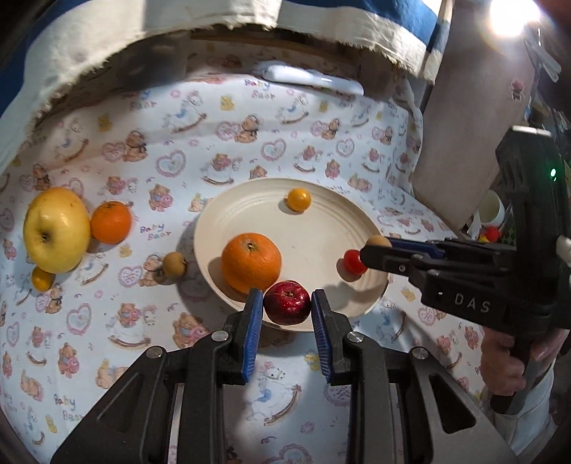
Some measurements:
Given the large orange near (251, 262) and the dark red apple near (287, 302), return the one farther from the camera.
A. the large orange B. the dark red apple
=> A
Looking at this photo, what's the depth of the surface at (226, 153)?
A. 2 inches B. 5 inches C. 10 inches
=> C
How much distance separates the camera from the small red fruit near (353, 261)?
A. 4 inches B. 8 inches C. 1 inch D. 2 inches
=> B
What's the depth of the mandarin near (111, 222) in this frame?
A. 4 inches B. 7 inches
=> B
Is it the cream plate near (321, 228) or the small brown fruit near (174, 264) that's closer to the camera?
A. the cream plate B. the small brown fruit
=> B
